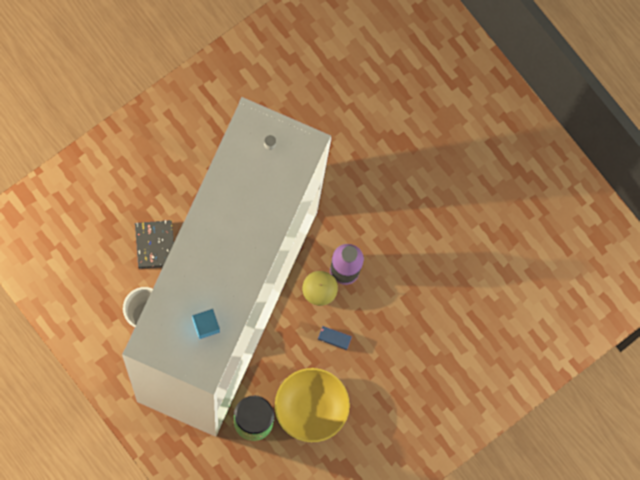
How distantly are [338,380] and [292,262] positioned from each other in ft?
0.827

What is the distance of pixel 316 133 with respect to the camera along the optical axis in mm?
3519

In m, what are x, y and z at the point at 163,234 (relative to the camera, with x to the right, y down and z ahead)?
(-0.302, -0.011, 4.043)

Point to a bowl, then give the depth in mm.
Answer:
(312, 405), 4010 mm

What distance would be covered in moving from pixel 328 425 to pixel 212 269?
2.116ft

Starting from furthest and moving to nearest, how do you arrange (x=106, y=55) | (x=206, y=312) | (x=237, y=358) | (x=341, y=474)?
(x=106, y=55)
(x=341, y=474)
(x=237, y=358)
(x=206, y=312)

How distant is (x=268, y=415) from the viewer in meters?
3.896

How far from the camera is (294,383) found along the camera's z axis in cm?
400.5

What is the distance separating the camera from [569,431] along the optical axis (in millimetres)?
4823

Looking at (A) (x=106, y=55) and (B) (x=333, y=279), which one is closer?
(B) (x=333, y=279)

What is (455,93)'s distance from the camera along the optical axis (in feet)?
13.636

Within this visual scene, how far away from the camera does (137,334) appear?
11.272 ft

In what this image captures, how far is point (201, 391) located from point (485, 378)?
78.6 cm

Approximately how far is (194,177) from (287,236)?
1.280 feet

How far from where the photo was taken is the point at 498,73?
4.169 m

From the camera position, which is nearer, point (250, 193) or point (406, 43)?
point (250, 193)

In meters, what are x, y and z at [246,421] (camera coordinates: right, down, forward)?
(-0.137, 0.338, 3.892)

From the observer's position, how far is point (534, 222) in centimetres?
410.8
